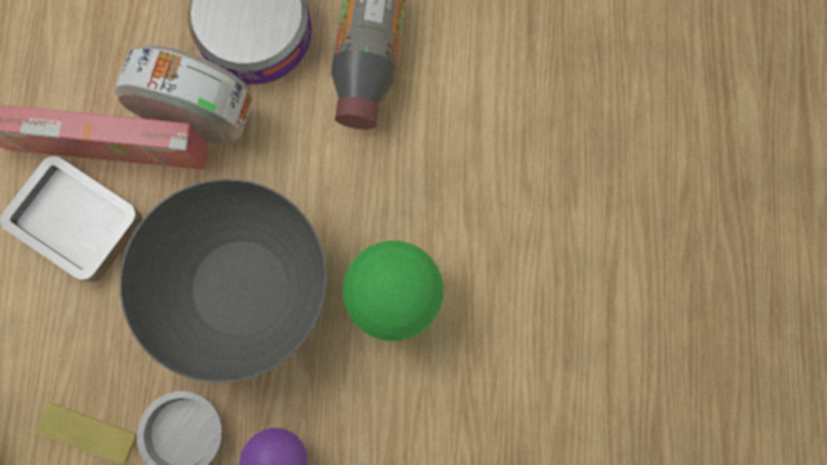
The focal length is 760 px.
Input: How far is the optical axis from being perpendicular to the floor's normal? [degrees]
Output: 79
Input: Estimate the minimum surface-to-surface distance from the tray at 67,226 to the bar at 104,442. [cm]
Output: 8.4
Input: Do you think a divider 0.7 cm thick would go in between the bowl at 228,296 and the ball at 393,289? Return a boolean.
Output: True
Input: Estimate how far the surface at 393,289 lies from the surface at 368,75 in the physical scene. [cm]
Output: 15.3
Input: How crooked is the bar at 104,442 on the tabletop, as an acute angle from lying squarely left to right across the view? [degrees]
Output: 19
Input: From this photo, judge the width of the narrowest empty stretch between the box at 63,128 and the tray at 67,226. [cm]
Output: 0.5
